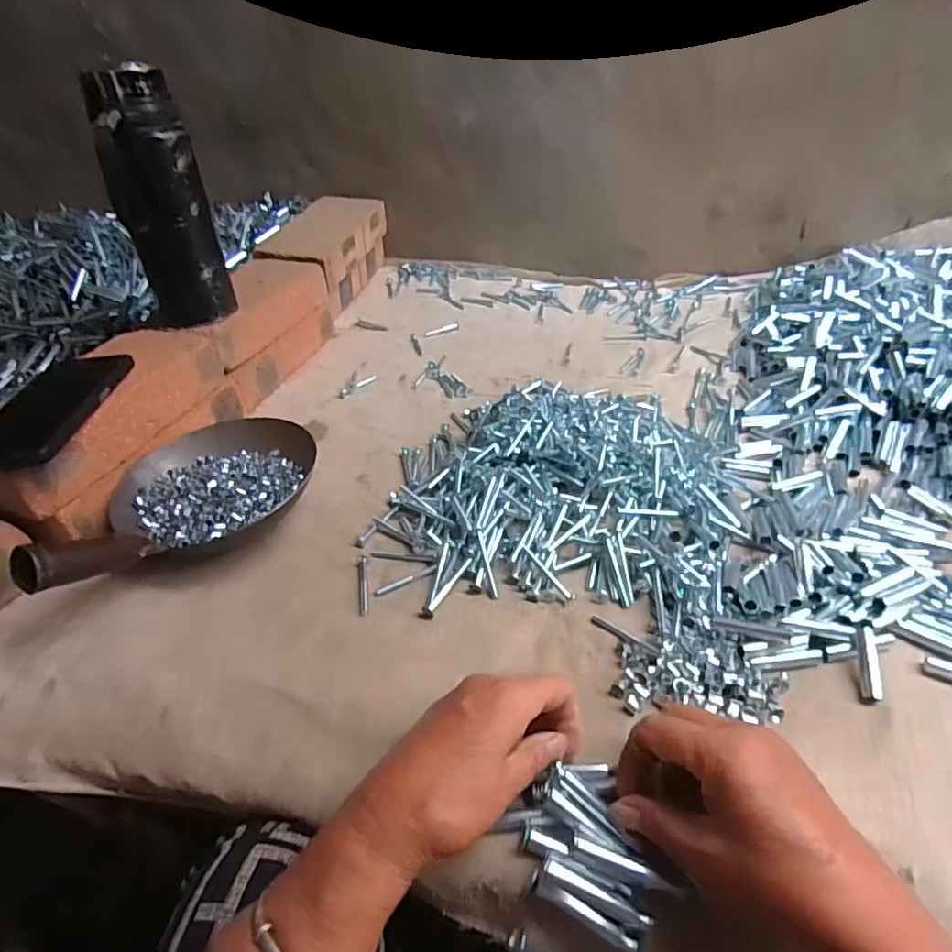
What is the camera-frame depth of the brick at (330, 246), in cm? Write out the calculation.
Edge pixels: (253, 257), (384, 204)
Actual size parallel to the image plane ≈ 21.9 cm
Size in pixels = √((384 − 253)² + (257 − 204)²) = 141 px
Focal length ≈ 560 px
Distance from the camera = focal length × actual size / size in pixels = 560 × 21.9 / 141 = 87.0 cm
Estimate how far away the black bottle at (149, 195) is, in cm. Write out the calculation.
Edge pixels: (119, 64), (197, 327)
Actual size parallel to the image plane ≈ 26.7 cm
Size in pixels = √((197 − 119)² + (327 − 64)²) = 274 px
Distance from the camera = focal length × actual size / size in pixels = 560 × 26.7 / 274 = 54.6 cm
